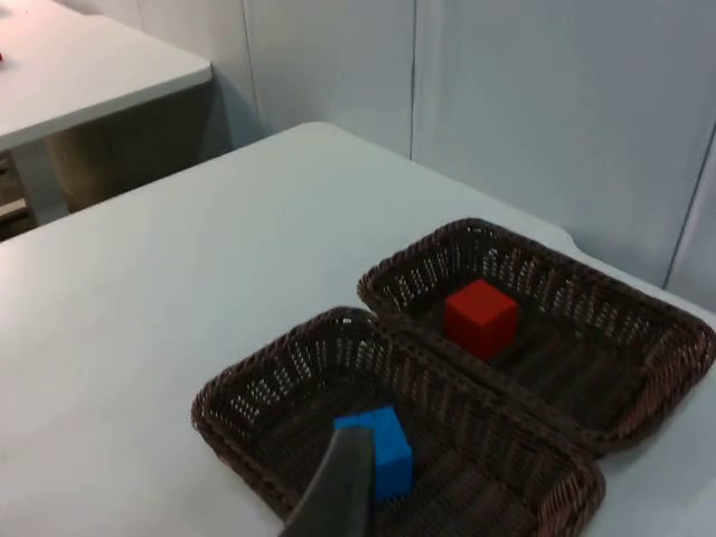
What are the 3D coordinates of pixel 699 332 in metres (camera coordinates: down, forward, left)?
(0.039, 0.598, -0.298)

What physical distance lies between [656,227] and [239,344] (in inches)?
18.51

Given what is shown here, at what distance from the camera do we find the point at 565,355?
65.4cm

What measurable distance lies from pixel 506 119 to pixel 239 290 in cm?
38.7

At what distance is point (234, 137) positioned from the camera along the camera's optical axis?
53.61 inches

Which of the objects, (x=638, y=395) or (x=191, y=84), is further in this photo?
(x=191, y=84)

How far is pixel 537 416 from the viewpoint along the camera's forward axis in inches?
20.94

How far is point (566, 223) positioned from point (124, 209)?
574mm

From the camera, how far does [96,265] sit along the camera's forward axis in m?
0.82

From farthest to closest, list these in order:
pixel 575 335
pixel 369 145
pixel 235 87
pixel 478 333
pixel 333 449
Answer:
1. pixel 235 87
2. pixel 369 145
3. pixel 575 335
4. pixel 478 333
5. pixel 333 449

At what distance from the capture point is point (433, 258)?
719 millimetres

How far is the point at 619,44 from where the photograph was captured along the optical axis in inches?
27.49

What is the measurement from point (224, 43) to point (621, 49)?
2.517ft

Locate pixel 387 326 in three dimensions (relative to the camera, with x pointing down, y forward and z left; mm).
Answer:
(35, 624, -29)

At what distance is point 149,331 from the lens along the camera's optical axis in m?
0.72

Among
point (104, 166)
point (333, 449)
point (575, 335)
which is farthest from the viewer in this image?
point (104, 166)

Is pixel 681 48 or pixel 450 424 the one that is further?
pixel 681 48

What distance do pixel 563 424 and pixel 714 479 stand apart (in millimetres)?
149

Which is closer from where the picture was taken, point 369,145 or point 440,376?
point 440,376

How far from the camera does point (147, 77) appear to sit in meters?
1.25

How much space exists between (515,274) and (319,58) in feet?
1.74

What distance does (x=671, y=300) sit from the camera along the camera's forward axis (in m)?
0.74

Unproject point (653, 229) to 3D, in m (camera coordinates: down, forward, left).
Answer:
(-0.064, 0.761, -0.329)
